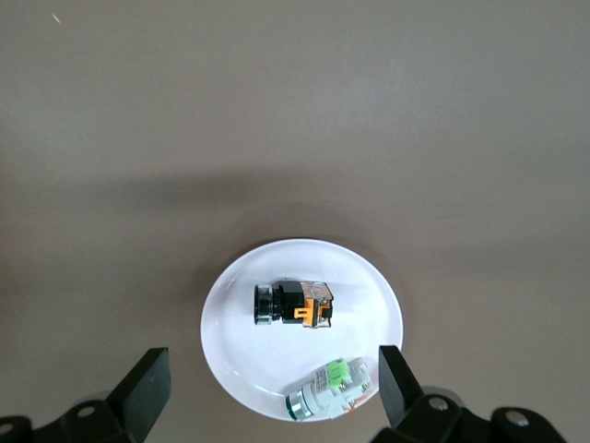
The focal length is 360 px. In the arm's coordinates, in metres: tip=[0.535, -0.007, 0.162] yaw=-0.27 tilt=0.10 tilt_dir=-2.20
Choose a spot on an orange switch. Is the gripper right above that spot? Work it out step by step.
Orange switch: pixel (293, 305)
Spot straight below the gripper: (289, 251)
Gap right in the image: about 0.005 m
Gap up in the image: about -0.035 m
Image right, in the arm's axes = (cos(yaw), sin(yaw)) = (cos(-0.27), sin(-0.27)) = (0.964, -0.267)
Image up, in the arm's axes = (-sin(yaw), cos(yaw)) = (0.267, 0.964)
Move = gap right * image right + gap up * image up = 0.005 * (0.964, -0.267) + (-0.035) * (0.267, 0.964) = (-0.005, -0.035) m
New position = tip + move = (0.535, -0.007) + (-0.005, -0.035) = (0.530, -0.042) m
Length of the move = sqrt((-0.005)^2 + (-0.035)^2) = 0.035 m
Lined up (within 0.02 m)? 0.035 >= 0.02, so no
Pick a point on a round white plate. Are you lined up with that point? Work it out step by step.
Round white plate: pixel (239, 355)
Spot straight below the gripper: (289, 251)
Gap right in the image: about -0.051 m
Gap up in the image: about -0.105 m
Image right, in the arm's axes = (cos(yaw), sin(yaw)) = (cos(-0.27), sin(-0.27)) = (0.964, -0.267)
Image up, in the arm's axes = (-sin(yaw), cos(yaw)) = (0.267, 0.964)
Move = gap right * image right + gap up * image up = -0.051 * (0.964, -0.267) + (-0.105) * (0.267, 0.964) = (-0.077, -0.088) m
New position = tip + move = (0.535, -0.007) + (-0.077, -0.088) = (0.458, -0.095) m
Length of the move = sqrt((-0.077)^2 + (-0.088)^2) = 0.117 m
Lined up (within 0.02 m)? 0.117 >= 0.02, so no
